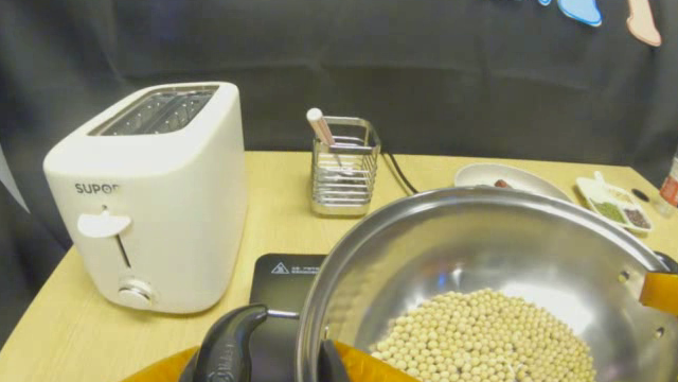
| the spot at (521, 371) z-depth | 0.17 metres |
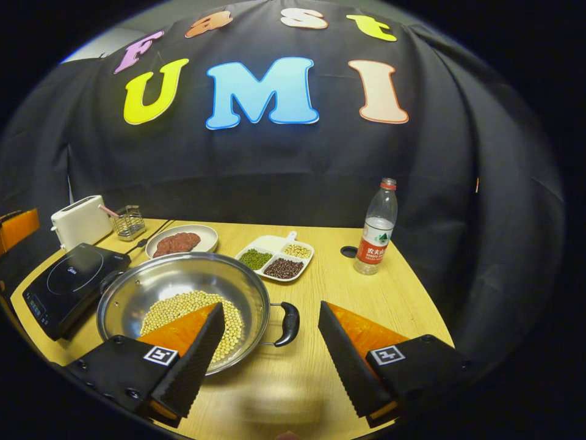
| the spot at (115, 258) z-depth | 0.31 metres |
